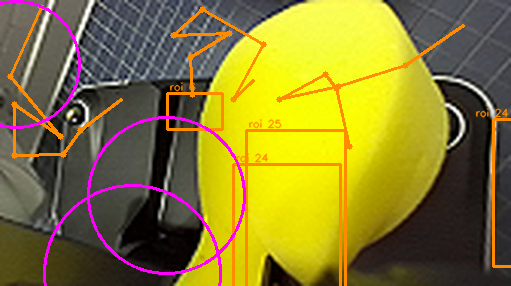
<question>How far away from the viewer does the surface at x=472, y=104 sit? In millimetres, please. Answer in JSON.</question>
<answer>{"answer_mm": 268}</answer>
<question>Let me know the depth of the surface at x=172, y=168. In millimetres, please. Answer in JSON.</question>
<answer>{"answer_mm": 449}</answer>
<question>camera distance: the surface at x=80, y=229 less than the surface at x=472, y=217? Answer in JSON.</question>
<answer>{"answer": false}</answer>
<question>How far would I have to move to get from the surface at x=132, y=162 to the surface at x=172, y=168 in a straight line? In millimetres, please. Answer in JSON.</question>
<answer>{"answer_mm": 66}</answer>
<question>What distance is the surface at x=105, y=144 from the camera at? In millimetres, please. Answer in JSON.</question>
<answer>{"answer_mm": 470}</answer>
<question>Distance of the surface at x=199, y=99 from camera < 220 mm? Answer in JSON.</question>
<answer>{"answer": false}</answer>
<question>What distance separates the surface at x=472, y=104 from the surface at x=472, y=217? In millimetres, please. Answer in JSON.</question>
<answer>{"answer_mm": 115}</answer>
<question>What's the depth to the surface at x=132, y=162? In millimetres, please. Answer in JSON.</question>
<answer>{"answer_mm": 445}</answer>
